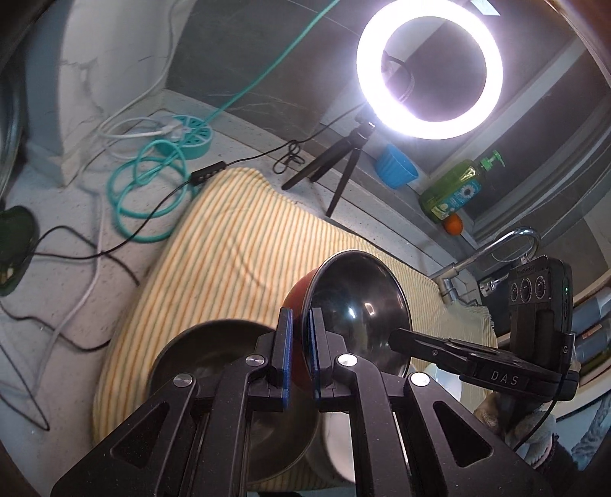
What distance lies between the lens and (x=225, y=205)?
31.5 centimetres

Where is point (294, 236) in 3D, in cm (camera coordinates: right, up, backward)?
(-1.0, 2.6, -36.0)

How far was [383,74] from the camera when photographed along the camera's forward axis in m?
0.25

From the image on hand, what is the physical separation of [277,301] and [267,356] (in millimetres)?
207

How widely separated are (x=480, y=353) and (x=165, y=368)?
222mm

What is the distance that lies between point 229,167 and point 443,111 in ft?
1.32

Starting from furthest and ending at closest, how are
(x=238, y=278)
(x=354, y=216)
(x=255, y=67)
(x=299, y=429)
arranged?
(x=354, y=216) > (x=255, y=67) > (x=238, y=278) > (x=299, y=429)

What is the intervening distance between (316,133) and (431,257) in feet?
1.69

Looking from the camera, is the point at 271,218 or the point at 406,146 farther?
the point at 406,146

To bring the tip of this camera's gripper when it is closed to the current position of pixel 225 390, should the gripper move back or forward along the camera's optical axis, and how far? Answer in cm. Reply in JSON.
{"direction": "back", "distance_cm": 6.8}

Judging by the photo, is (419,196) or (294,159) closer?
(294,159)

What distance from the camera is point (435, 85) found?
0.29 m

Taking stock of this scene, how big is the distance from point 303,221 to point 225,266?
16.3 cm

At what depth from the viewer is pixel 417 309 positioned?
1.440ft

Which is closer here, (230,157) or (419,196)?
(230,157)

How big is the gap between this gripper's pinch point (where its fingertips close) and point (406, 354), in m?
0.10

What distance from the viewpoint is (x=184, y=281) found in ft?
0.79

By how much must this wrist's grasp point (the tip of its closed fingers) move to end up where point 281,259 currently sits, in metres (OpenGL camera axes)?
(-0.028, 0.028, -0.195)

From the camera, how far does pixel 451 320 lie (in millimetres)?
502

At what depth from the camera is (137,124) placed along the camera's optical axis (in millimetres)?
337

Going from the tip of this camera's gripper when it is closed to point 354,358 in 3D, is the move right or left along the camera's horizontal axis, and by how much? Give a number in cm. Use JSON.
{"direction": "right", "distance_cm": 2.0}

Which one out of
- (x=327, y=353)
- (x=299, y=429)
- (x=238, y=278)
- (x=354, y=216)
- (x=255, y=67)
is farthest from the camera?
(x=354, y=216)

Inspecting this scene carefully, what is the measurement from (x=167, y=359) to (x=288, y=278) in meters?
0.20

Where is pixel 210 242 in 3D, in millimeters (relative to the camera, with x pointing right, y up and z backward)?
(-113, 14, -279)

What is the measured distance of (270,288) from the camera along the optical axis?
29.3 centimetres

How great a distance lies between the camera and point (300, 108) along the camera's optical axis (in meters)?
0.41

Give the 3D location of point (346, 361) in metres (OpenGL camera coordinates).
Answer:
(0.016, -0.039, -0.078)
